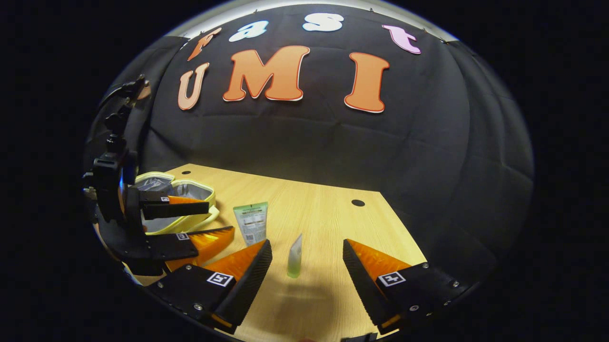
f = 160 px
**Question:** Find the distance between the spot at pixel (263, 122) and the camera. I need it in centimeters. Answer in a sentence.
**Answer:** From where the picture was taken, the spot at pixel (263, 122) is about 58.2 cm away.

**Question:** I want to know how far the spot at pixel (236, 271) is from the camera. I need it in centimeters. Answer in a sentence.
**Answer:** The depth of the spot at pixel (236, 271) is 8.5 cm.

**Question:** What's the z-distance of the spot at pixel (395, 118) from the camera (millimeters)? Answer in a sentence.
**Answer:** Measured from the camera, the spot at pixel (395, 118) is 474 mm away.

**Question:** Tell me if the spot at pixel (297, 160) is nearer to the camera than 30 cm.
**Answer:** no

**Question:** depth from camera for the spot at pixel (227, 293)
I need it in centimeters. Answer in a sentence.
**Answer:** The depth of the spot at pixel (227, 293) is 5.6 cm.

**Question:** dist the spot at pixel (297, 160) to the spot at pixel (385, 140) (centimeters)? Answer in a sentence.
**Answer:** The segment joining the spot at pixel (297, 160) and the spot at pixel (385, 140) has a length of 37.2 cm.

